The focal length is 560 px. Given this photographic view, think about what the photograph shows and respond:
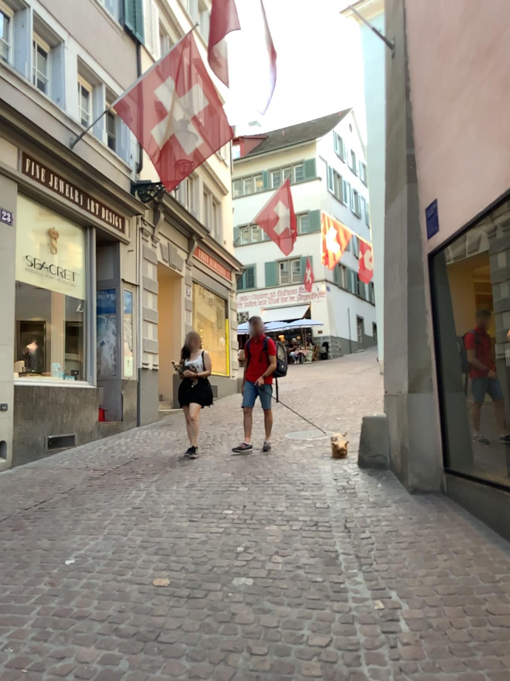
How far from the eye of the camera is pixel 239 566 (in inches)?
126

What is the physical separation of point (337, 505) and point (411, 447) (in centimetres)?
93

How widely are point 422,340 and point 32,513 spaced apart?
3437 mm

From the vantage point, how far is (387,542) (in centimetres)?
350

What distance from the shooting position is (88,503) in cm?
451

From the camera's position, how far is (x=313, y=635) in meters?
2.48

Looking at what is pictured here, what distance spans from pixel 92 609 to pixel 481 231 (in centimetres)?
346

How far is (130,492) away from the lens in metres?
4.78

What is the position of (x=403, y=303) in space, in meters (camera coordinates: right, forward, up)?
(1.31, 4.91, 0.26)

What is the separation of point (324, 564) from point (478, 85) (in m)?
3.16

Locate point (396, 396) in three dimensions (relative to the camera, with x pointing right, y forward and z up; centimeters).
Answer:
(124, 493, -55)

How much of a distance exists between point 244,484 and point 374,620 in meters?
2.48

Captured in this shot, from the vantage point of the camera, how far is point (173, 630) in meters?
2.51

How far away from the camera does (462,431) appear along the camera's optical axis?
4.63 metres

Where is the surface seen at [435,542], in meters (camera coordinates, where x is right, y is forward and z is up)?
(1.12, 3.47, -1.29)

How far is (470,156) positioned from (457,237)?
23.6 inches

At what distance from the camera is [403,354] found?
190 inches

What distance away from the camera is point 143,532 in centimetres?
380
